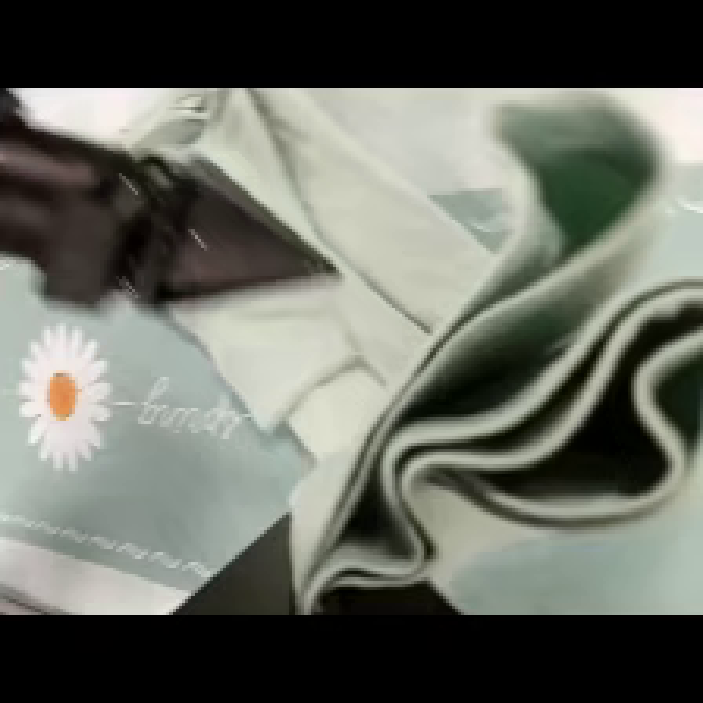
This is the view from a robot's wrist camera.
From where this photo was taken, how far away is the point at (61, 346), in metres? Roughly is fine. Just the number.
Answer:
0.61
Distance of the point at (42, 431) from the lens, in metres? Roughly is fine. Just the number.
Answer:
0.62
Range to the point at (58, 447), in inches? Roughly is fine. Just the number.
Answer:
24
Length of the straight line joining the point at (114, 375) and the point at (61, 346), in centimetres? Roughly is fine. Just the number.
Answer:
7
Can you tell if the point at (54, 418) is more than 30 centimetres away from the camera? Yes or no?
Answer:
Yes
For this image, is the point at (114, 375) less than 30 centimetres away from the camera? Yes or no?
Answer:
No
